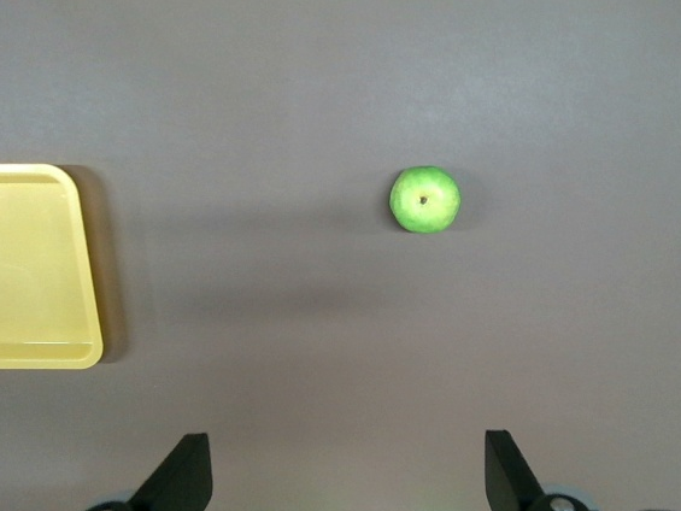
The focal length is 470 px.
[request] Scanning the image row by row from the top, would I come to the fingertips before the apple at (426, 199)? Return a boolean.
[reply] False
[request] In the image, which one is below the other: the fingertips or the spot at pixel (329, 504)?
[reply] The spot at pixel (329, 504)
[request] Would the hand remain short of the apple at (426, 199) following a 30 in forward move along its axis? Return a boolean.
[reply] False
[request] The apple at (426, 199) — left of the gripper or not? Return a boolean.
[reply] False
